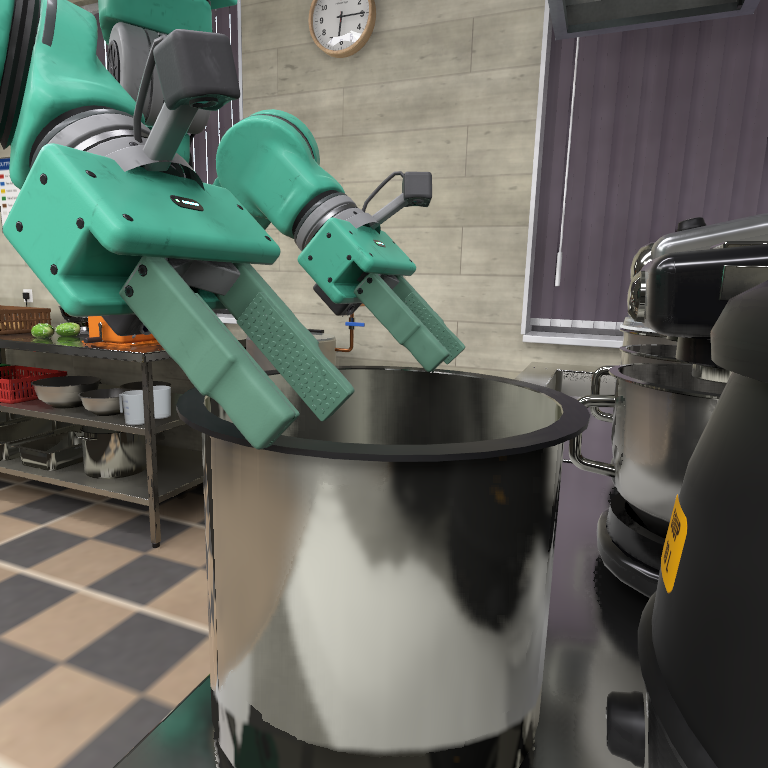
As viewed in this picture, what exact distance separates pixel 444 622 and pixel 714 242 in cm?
86.8

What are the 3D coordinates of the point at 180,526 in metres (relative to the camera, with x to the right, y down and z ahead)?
(-0.951, 0.666, 2.524)

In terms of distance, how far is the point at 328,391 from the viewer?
0.872 feet

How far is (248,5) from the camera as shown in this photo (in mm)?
2470

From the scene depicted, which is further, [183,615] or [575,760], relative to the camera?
[183,615]

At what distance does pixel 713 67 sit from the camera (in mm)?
1906

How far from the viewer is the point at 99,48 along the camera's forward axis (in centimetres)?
289.2

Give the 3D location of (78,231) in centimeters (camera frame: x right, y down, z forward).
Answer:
(-11.7, -5.8, 20.6)

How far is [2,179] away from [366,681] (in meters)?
3.98

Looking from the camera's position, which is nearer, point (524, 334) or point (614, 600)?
point (614, 600)

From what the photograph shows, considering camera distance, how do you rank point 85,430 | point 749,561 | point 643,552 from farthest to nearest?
1. point 85,430
2. point 643,552
3. point 749,561

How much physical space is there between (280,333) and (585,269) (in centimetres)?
212.7

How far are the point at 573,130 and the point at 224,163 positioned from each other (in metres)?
2.02

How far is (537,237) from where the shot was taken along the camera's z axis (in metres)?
2.23

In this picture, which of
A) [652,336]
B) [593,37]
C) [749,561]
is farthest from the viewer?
[593,37]

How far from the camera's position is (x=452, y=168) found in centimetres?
224.3

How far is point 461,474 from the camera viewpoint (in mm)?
253

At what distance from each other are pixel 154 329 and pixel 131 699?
164.9 cm

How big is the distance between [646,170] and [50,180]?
2.26 metres

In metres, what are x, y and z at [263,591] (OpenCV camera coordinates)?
(-0.061, 0.105, 0.274)

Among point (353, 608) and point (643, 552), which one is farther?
point (643, 552)

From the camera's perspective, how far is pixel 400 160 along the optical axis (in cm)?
232.0

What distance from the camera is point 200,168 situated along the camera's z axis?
2.77 meters
